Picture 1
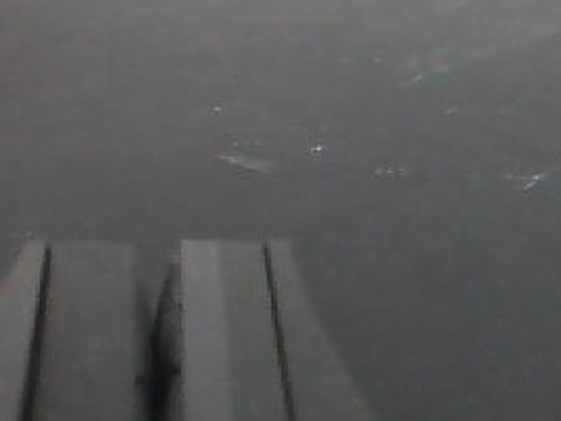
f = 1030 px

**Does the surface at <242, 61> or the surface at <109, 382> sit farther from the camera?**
the surface at <242, 61>

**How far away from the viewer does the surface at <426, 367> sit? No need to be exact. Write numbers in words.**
two hundred eighty-seven millimetres

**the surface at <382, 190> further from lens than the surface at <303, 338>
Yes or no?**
yes

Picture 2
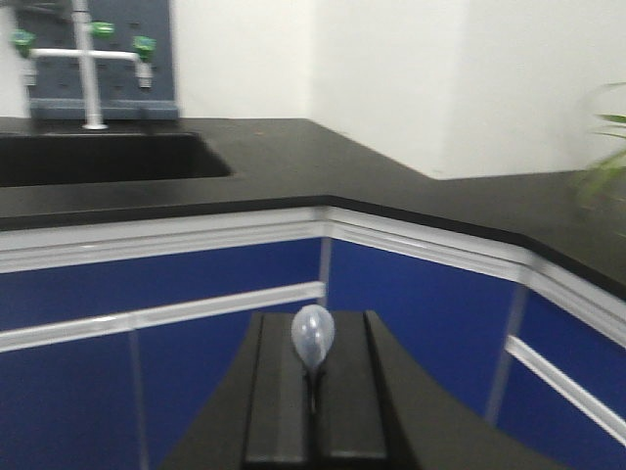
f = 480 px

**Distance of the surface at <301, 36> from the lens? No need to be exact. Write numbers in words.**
one thousand five hundred eighty-six millimetres

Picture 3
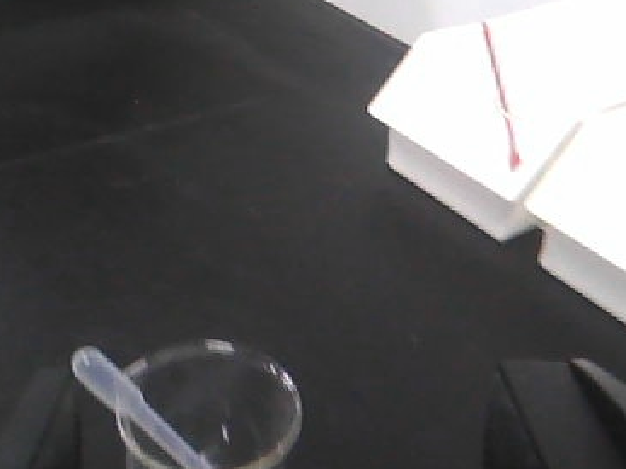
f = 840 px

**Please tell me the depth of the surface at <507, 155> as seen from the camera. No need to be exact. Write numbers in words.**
six hundred eighty-two millimetres

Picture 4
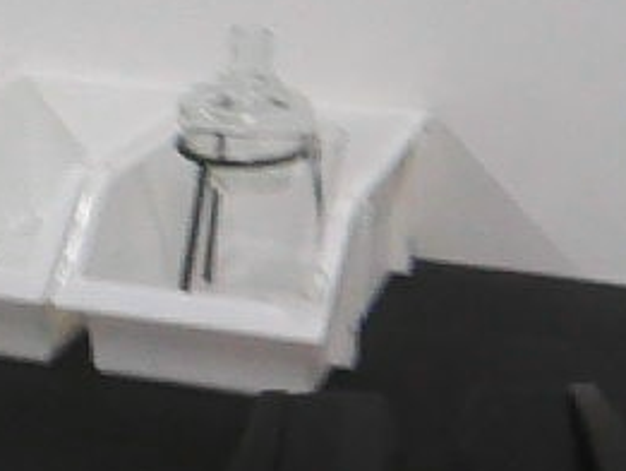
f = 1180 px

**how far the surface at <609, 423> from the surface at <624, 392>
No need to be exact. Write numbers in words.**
five hundred ninety-three millimetres

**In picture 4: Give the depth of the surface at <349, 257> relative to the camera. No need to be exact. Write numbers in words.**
six hundred fifty-five millimetres

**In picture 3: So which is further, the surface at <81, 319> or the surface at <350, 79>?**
the surface at <350, 79>

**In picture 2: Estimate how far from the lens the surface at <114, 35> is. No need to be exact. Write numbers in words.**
one thousand three hundred forty-nine millimetres

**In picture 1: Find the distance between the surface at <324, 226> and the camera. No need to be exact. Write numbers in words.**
three hundred thirty-one millimetres

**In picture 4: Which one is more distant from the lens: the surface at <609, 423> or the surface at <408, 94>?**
the surface at <408, 94>

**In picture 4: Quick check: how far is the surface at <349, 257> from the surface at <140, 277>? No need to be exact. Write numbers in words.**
one hundred thirty-five millimetres

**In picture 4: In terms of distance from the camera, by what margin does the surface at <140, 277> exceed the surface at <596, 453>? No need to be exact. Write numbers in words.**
six hundred sixteen millimetres

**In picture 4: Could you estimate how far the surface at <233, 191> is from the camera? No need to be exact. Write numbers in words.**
six hundred eighty millimetres

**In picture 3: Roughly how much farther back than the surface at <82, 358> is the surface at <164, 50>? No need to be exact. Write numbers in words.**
five hundred eighty-four millimetres

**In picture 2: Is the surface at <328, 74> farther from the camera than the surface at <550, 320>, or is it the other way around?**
the surface at <328, 74>

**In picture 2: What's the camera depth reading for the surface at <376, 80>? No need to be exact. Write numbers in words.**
one thousand two hundred fifty-six millimetres

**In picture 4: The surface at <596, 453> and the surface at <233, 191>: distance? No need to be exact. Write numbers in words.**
five hundred eighty-seven millimetres

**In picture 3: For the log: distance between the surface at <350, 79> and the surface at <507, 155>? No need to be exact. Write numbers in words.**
two hundred seventy-seven millimetres

